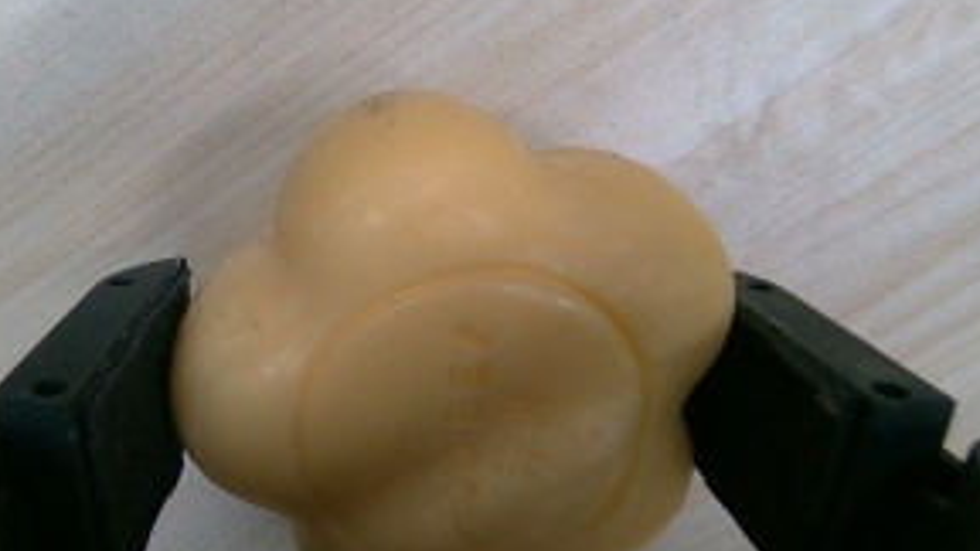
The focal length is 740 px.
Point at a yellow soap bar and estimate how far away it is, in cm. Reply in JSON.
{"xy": [447, 352], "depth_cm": 7.5}
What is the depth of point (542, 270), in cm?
7.5
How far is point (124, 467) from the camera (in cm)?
7.6
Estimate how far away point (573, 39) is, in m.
0.108
